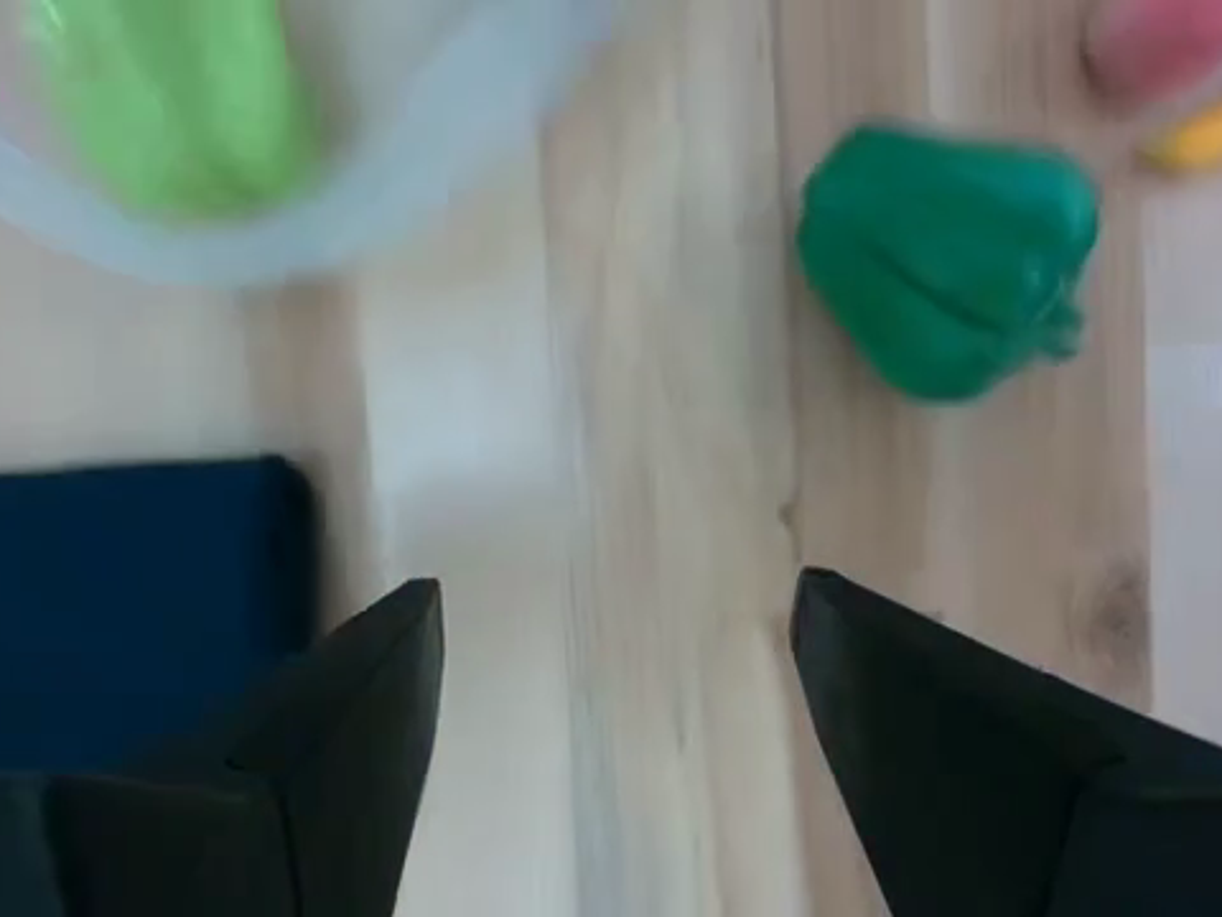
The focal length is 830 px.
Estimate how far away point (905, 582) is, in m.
0.184
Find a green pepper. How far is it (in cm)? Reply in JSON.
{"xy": [950, 255], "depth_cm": 14.3}
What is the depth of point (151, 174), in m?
0.148
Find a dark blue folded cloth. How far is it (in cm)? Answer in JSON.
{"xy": [21, 612], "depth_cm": 18.4}
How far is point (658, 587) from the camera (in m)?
0.188
